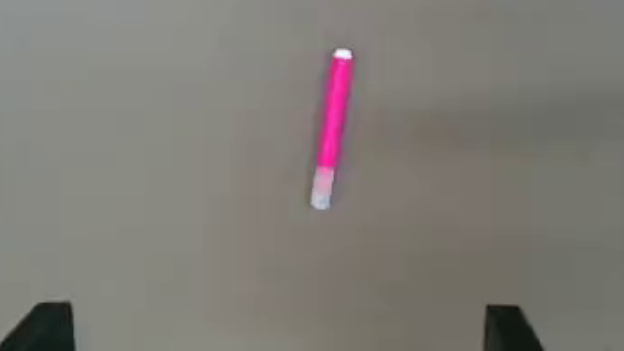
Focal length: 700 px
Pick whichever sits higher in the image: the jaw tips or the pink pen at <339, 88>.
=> The pink pen at <339, 88>
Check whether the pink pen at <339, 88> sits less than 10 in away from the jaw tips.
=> No
